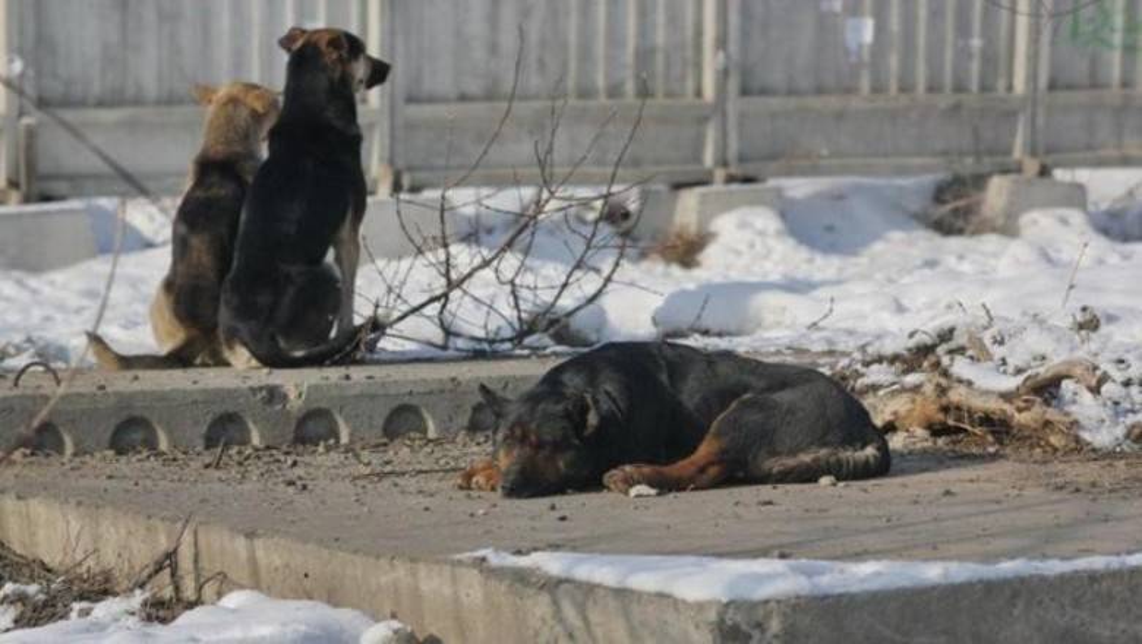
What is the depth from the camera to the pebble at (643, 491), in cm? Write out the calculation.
Opposite edges: (627, 493), (660, 491)
True size parallel to the image plane: about 10.1 cm
Size in pixels = sqrt((660 - 627)^2 + (493 - 491)^2) = 33 px
Focal length: about 2390 px
Distance from the camera = focal length * true size / size in pixels = 2390 * 10.1 / 33 = 731.5 cm
